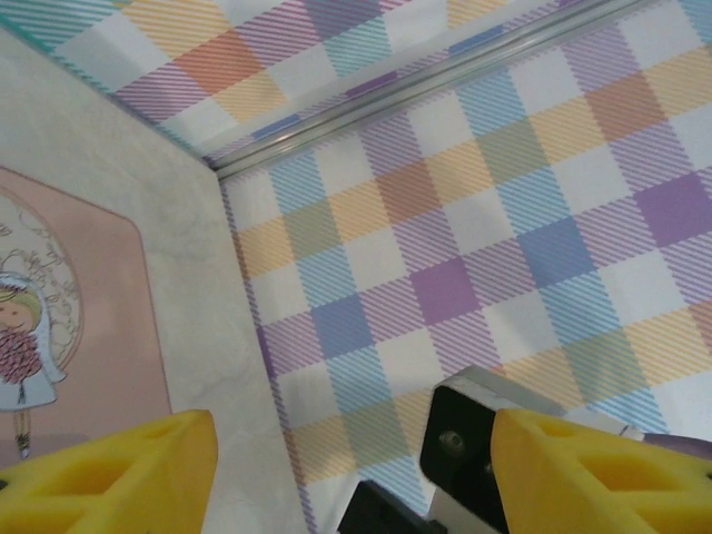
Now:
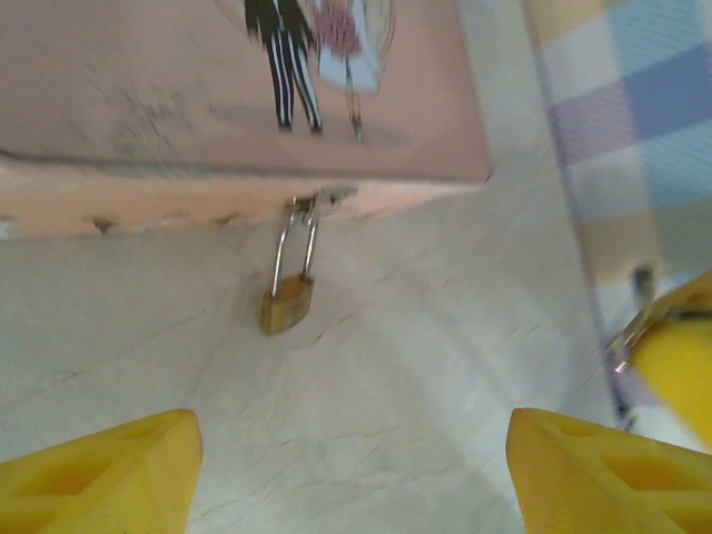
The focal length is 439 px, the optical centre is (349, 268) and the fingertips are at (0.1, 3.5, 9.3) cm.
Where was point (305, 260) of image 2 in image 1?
out of view
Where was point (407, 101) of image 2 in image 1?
[89, 399]
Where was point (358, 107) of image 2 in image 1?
[29, 423]
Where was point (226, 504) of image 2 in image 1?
out of view
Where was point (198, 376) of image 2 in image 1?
out of view
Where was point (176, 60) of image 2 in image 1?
out of view
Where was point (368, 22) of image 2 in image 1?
[53, 337]
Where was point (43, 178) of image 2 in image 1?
out of view
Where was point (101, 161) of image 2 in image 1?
out of view
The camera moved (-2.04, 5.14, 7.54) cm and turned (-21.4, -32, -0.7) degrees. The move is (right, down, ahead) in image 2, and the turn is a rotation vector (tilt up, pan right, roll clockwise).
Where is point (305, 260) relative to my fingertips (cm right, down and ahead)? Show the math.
Match in image 1: out of view, so can't triangulate
Depth ≈ 26.1 cm
Right of the camera = (x - centre x) · depth / focal length = (305 - 349) · 26.1 / 439 = -2.6 cm
Down from the camera = (y - centre y) · depth / focal length = (260 - 268) · 26.1 / 439 = -0.5 cm
Offset = (right, down, depth) - fingertips = (-2.6, -0.5, 26.1) - (0.1, 3.5, 9.3) = (-2.7, -4.0, 16.8) cm
Between the fingers? no
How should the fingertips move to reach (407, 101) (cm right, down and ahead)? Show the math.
Match in image 1: (89, 399)
Lens distortion: small
Corrected for the turn = (89, 399) rotated by (21.4, 32, 0.7) degrees = (365, 220)
Parallax in y = 220 - 101 = 119 px
Pixels from centre = 220 - 268 = -48 px
Depth = (focal length · move down - pixels from centre · move ahead) / parallax = (439 · 5.14 - (-48) · 7.54) / 119 = (2256.46 - (-361.92)) / 119 = 2618.38 / 119 = 22.0 cm
Right of the camera = (x - centre x) · depth / focal length = (407 - 349) · 22.0 / 439 = 2.9 cm
Down from the camera = (y - centre y) · depth / focal length = (101 - 268) · 22.0 / 439 = -8.4 cm
Offset = (right, down, depth) - fingertips = (2.9, -8.4, 22.0) - (0.1, 3.5, 9.3) = (2.8, -11.9, 12.7) cm
Between the fingers? no
